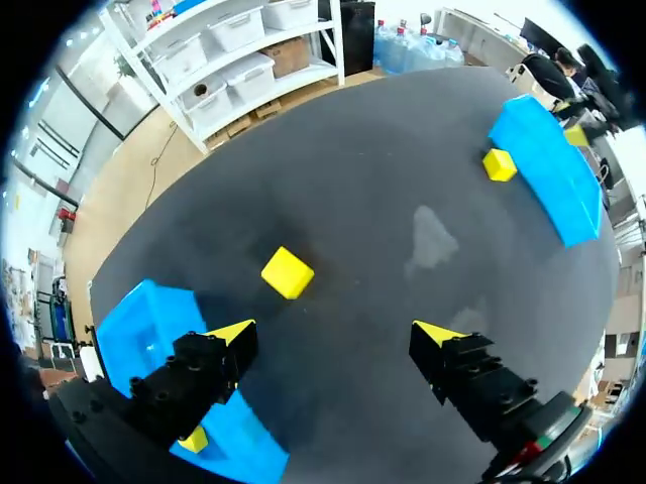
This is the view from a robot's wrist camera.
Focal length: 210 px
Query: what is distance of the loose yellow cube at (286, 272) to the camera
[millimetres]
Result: 168 mm from the camera.
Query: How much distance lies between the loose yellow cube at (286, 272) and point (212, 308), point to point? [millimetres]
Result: It comes to 103 mm.
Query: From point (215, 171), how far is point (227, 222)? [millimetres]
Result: Looks like 83 mm.
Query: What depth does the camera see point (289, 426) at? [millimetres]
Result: Around 156 mm.
